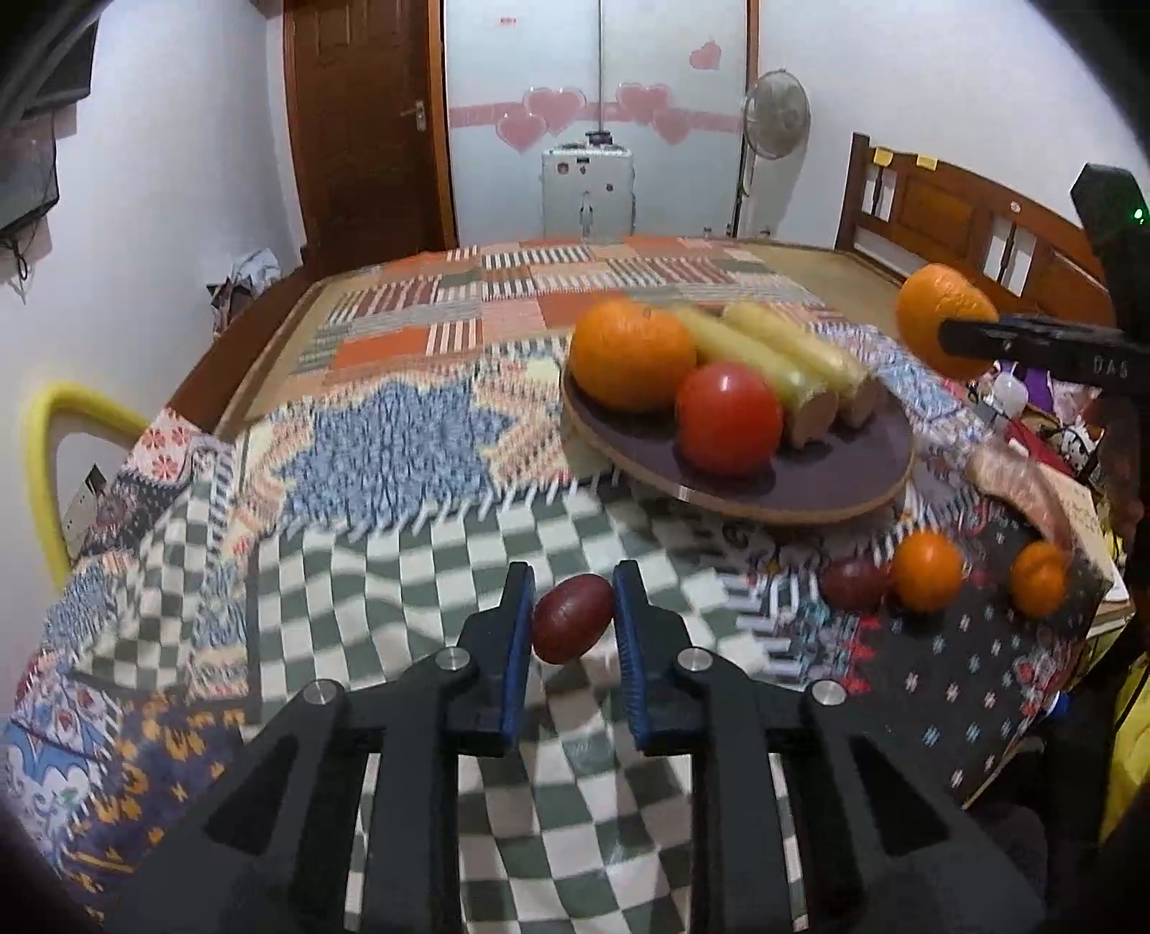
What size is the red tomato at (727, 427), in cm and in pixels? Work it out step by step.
Real size ≈ 4.8 cm
Edge pixels: (719, 478), (738, 363)
Apparent size = √((738 - 719)² + (478 - 363)²) = 117 px
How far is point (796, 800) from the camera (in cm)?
5.0
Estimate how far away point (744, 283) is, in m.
0.948
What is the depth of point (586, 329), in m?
0.203
